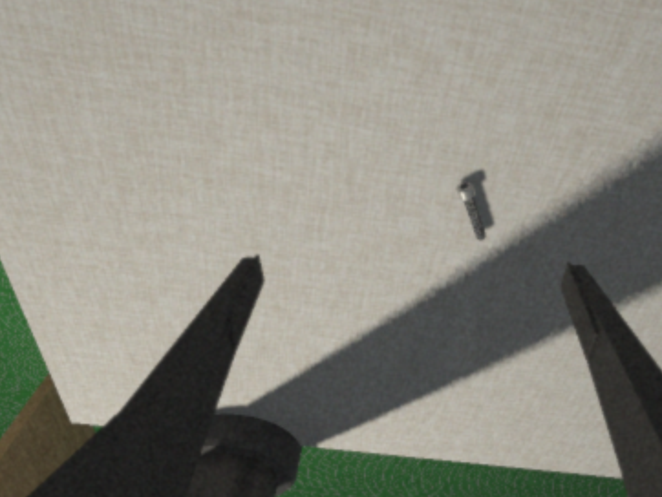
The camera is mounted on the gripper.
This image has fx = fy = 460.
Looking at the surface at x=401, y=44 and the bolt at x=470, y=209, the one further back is the bolt at x=470, y=209.
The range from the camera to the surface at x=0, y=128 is 216 mm.
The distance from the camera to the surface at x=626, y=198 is 190 mm.
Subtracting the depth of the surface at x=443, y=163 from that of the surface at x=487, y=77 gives -29 mm.
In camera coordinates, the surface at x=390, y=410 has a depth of 330 mm.
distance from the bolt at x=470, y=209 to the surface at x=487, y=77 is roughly 61 mm
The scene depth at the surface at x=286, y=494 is 2304 mm.
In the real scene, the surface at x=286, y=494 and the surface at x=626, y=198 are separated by 2404 mm, point to point.
